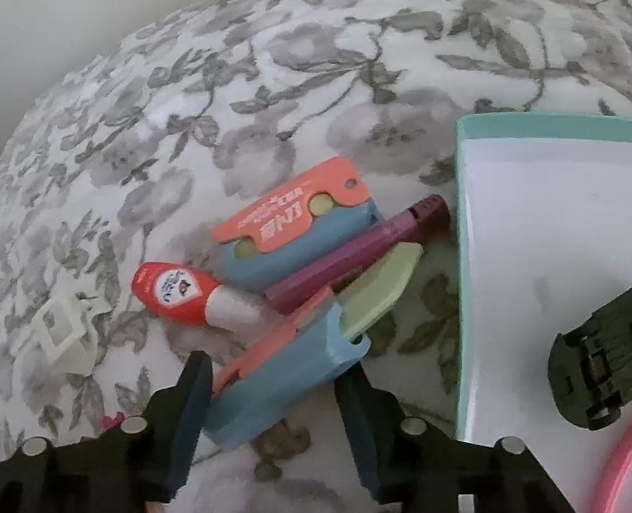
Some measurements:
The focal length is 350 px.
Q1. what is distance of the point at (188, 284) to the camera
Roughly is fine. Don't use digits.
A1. fifteen centimetres

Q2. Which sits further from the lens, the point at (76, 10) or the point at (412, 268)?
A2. the point at (76, 10)

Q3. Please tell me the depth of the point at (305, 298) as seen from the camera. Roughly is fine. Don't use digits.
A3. fourteen centimetres

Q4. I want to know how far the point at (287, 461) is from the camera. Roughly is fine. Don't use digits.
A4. thirteen centimetres

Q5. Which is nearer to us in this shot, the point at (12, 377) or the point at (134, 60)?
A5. the point at (12, 377)

